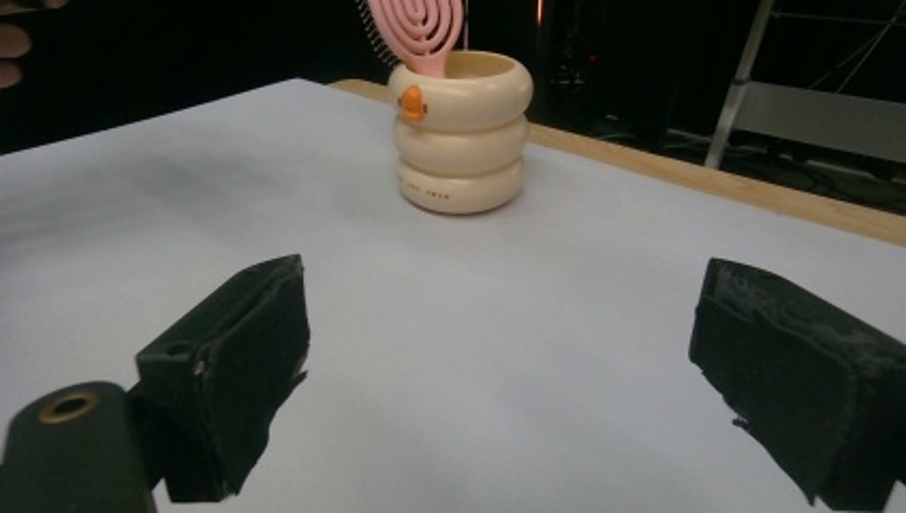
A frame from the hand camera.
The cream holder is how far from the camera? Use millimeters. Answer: 302 mm
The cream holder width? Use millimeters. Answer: 94 mm
